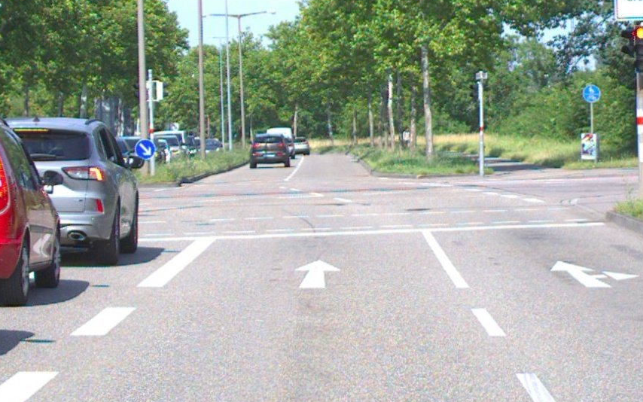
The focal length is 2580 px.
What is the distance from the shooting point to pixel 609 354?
56.9ft

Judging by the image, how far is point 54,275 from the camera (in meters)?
26.2

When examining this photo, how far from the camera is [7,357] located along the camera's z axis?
17.1 meters

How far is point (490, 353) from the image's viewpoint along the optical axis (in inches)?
693

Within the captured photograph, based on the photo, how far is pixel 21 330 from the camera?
19.1 metres

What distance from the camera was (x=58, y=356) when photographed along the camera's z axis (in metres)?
17.1

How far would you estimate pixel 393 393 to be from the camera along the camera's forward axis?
14.9 metres

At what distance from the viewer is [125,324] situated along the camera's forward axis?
19.9 meters
